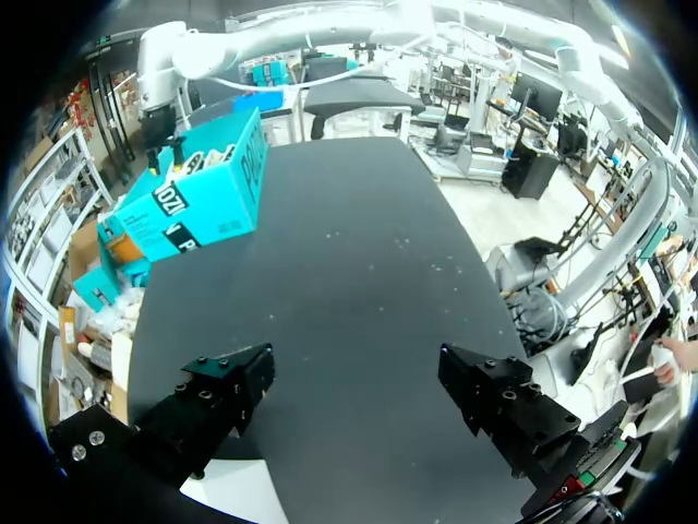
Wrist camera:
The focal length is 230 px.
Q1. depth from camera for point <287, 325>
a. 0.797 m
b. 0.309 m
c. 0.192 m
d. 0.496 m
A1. b

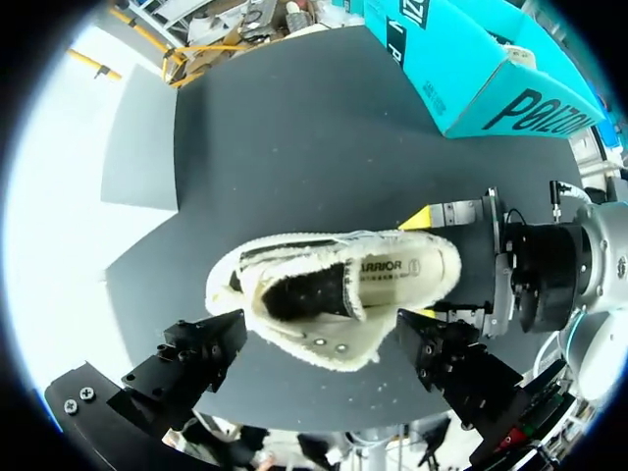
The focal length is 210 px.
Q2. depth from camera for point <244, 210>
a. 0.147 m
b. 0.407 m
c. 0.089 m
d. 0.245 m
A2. d

